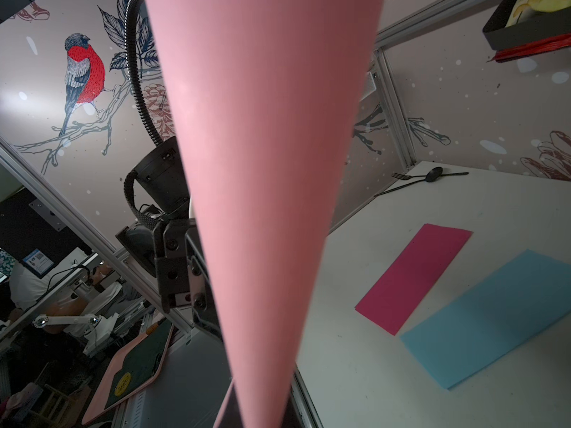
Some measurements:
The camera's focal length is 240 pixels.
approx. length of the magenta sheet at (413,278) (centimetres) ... 29.9
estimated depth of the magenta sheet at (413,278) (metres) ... 0.555
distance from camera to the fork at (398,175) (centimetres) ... 85.6
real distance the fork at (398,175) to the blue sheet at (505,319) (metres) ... 0.538
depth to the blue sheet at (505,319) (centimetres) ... 41.0
